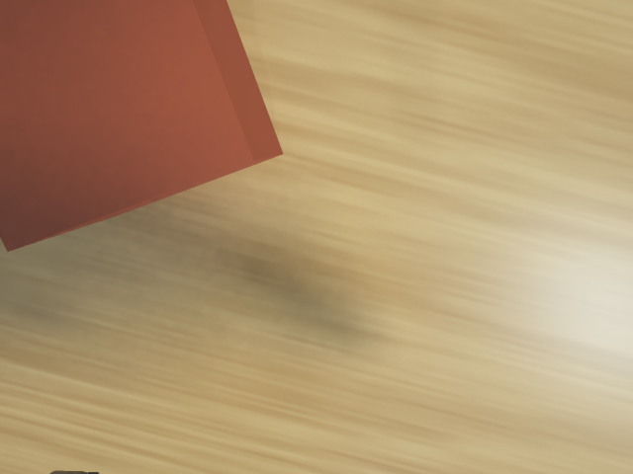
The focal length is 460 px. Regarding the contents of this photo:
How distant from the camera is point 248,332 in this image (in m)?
0.12

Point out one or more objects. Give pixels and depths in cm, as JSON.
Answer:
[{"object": "block", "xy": [119, 109], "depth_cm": 7.5}]

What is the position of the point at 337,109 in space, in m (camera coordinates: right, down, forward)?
(0.005, -0.031, 0.111)

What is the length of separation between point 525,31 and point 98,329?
0.13 meters

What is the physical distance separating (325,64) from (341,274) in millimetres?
52

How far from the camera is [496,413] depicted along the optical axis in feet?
0.41

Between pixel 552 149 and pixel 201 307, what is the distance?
98 millimetres

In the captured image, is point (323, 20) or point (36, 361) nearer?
point (323, 20)

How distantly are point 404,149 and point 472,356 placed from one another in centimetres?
5.8

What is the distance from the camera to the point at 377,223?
116 millimetres

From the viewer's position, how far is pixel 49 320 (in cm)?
12.7

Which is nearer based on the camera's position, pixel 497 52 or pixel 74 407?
pixel 497 52

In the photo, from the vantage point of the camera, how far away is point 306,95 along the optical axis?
0.363 ft

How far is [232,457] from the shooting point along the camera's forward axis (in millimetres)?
132

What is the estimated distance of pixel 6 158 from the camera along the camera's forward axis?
0.08m

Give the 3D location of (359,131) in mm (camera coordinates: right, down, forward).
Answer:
(11, -26, 112)

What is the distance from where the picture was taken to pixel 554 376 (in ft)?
0.40
